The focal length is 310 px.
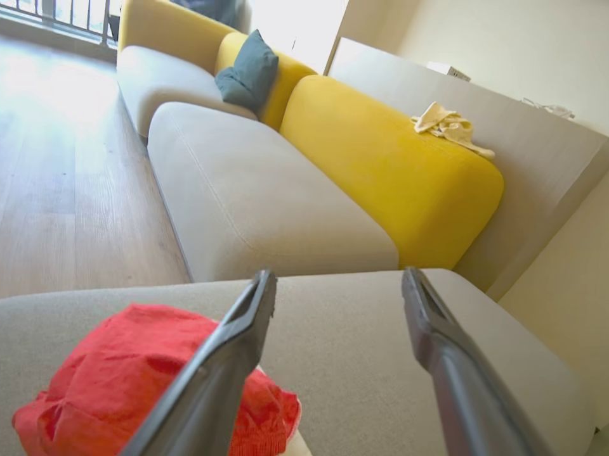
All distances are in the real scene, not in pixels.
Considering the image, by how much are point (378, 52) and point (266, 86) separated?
568mm

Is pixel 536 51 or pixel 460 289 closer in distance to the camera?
pixel 460 289

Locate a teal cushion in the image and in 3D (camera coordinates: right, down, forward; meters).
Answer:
[247, 73], at (-0.285, -0.789, 1.633)

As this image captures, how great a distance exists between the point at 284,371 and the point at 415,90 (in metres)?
1.268

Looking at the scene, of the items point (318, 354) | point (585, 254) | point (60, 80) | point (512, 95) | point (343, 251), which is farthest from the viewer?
point (60, 80)

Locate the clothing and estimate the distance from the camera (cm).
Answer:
[120, 373], 23.3 cm

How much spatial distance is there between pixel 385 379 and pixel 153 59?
2.056 metres

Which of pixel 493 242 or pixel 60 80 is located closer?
pixel 493 242

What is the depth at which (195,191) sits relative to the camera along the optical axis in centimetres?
91.7

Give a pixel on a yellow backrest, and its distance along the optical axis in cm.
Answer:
[387, 171], 102.1 cm

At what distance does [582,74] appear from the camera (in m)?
1.049

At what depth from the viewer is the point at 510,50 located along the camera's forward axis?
126.9 cm

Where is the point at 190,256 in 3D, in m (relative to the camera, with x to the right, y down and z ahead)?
(-0.306, 0.080, 0.890)

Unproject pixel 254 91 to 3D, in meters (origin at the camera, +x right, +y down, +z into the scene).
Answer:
(-0.248, -0.681, 1.600)

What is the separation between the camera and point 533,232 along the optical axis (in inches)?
36.33

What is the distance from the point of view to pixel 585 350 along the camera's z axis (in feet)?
3.217

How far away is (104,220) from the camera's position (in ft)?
3.714

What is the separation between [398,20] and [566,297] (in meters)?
1.687

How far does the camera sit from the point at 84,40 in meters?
2.707

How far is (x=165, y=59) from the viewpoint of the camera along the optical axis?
1.924 meters

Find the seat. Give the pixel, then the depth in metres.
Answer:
(374, 355), 0.486 metres
